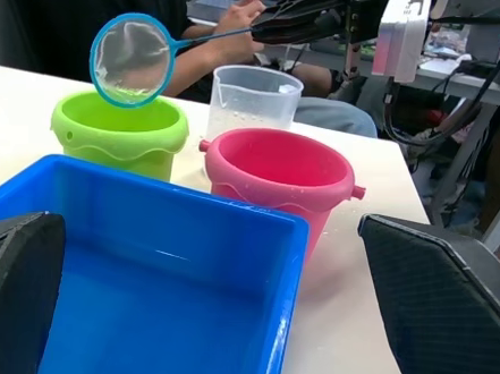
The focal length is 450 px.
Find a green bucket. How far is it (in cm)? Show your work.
Location: (140, 141)
Edge pixels: (53, 111), (183, 144)
Apparent span = √((183 - 53)² + (144 - 111)²) = 134 px
True span ≈ 10.4 cm
Distance = focal length × true span / apparent span = 450 × 10.4 / 134 = 34.9 cm
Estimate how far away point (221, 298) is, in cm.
31.4
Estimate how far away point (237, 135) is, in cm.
35.2
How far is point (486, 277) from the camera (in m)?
0.06
